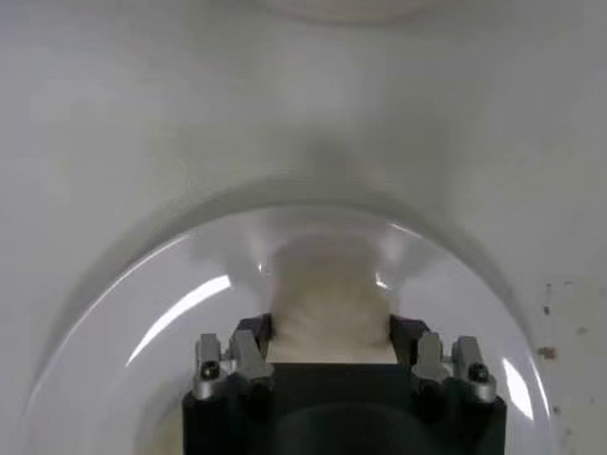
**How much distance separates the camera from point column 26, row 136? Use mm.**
I'd estimate 255 mm.

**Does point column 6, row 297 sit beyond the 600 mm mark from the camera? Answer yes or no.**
no

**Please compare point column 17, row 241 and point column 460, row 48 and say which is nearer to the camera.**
Point column 17, row 241 is the nearer one.

